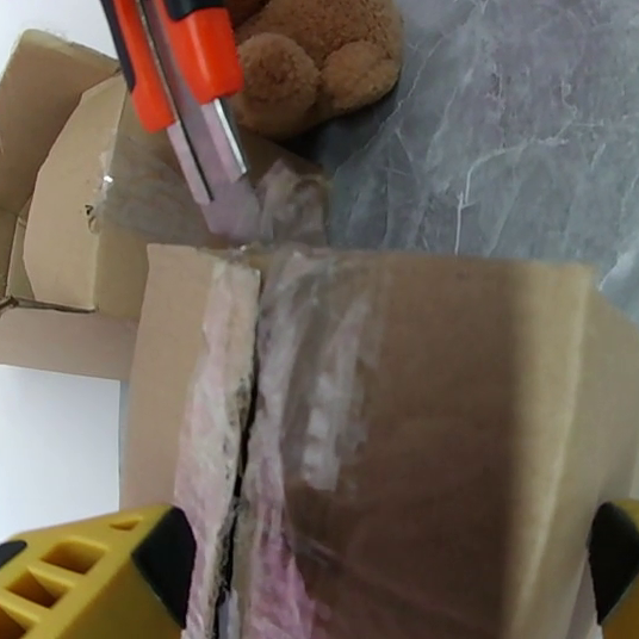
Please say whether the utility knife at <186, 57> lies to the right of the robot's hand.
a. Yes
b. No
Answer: b
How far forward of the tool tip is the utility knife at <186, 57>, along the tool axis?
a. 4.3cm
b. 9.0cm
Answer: a
